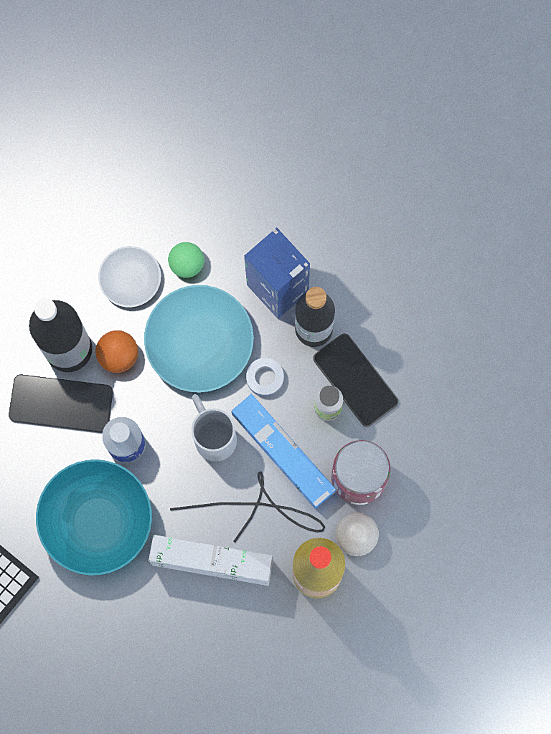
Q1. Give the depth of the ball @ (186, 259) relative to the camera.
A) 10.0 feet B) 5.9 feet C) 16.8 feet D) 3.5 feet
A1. A) 10.0 feet

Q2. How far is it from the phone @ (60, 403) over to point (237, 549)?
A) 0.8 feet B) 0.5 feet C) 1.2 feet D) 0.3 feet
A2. C) 1.2 feet

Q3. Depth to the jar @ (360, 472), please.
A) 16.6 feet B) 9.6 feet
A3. B) 9.6 feet

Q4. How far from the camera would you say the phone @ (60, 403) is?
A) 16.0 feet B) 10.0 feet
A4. B) 10.0 feet

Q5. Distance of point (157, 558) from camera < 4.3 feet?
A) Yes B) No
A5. B) No

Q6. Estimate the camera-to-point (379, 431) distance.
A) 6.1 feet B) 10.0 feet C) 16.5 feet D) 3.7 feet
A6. B) 10.0 feet

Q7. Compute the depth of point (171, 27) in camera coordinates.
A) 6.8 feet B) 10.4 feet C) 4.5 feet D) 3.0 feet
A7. B) 10.4 feet

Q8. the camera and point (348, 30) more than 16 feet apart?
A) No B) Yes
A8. A) No

